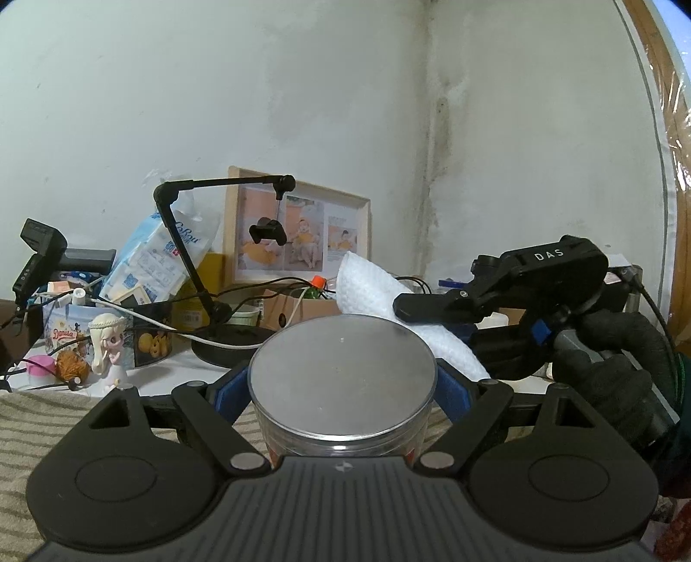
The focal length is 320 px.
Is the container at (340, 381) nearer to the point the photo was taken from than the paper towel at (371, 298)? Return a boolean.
True
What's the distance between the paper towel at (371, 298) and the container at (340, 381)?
About 7.1 centimeters
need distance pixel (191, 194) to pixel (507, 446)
About 47.3 centimeters
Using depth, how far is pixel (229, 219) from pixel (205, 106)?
About 26.0 centimeters
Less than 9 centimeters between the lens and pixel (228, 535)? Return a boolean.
True
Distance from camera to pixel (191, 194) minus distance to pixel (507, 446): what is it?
About 35.8 centimeters
